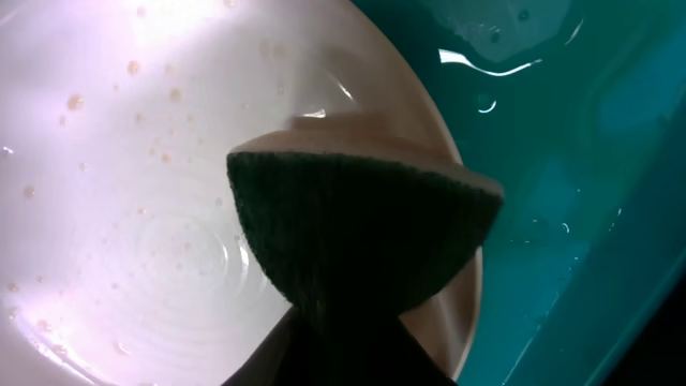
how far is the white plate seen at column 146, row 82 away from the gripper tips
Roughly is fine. 0.09 m.
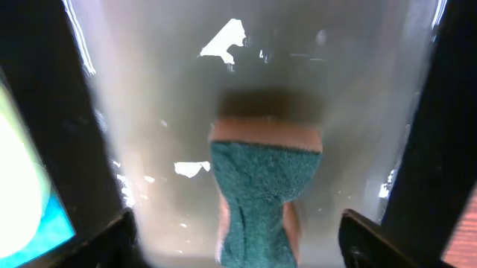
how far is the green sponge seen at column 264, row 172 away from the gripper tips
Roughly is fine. 0.03 m.
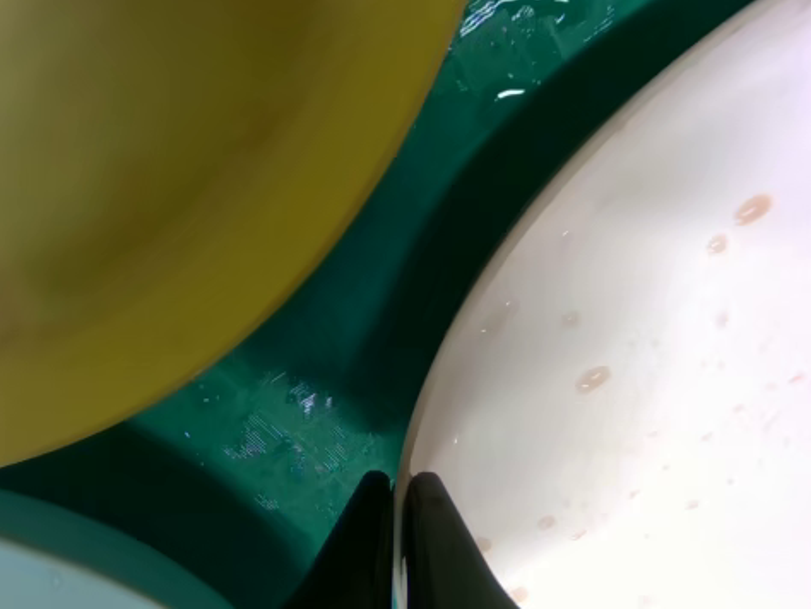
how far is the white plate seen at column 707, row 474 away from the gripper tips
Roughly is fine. 0.07 m.
